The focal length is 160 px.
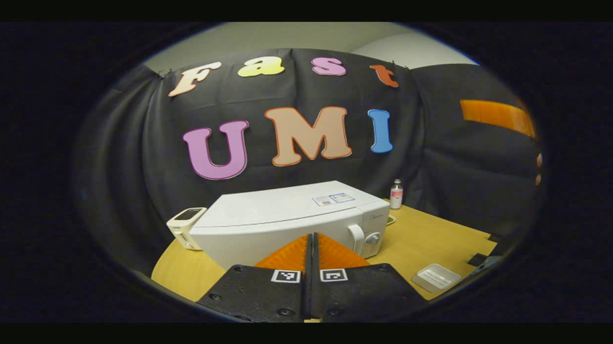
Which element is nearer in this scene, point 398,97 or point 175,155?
point 175,155

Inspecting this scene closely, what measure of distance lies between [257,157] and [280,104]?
0.866 ft

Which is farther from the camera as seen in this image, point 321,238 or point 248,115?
point 248,115

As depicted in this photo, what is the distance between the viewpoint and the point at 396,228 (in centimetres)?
50.7

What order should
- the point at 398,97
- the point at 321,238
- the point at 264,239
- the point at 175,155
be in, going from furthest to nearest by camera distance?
the point at 398,97, the point at 175,155, the point at 264,239, the point at 321,238

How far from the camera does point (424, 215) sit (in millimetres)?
557

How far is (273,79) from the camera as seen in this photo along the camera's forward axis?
55.3cm

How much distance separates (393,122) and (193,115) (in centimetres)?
97.6

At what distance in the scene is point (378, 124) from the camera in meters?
0.700

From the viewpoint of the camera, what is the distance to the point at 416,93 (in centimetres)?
66.5

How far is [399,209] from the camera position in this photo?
67.2 centimetres

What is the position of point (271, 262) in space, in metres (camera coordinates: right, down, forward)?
(-0.024, 0.069, 0.088)

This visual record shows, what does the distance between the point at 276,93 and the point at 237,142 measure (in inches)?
11.12

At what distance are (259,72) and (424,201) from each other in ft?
4.063

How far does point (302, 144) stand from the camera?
63.9 centimetres

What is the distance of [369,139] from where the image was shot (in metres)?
0.715

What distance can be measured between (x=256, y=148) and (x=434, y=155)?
0.944 meters

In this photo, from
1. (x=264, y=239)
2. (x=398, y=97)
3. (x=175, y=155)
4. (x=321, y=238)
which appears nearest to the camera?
(x=321, y=238)

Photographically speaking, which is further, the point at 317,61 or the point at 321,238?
the point at 317,61

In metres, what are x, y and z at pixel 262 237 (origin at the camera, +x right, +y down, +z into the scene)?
(-0.074, 0.122, 0.231)

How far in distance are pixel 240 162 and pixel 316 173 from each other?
12.71 inches

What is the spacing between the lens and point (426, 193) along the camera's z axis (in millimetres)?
796

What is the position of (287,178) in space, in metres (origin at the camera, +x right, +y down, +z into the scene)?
(-0.079, 0.032, 0.660)
